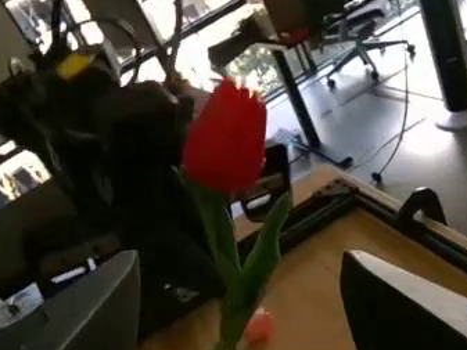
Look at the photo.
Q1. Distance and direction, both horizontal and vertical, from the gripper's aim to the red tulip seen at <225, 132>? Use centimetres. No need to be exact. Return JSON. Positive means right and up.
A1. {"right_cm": 0, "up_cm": 1}

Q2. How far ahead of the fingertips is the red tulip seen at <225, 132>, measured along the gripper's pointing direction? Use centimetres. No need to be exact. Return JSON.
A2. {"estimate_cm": 10}

